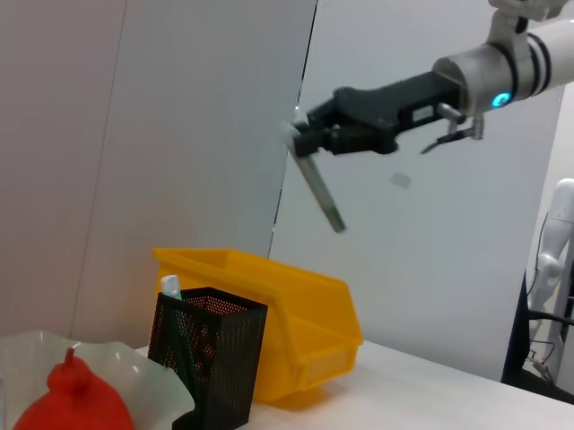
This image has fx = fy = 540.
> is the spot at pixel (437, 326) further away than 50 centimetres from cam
yes
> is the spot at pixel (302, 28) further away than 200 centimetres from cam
no
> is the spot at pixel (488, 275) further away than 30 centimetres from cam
yes
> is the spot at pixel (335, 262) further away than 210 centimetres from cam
no
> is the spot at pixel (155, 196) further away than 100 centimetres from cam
no
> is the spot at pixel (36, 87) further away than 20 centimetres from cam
yes
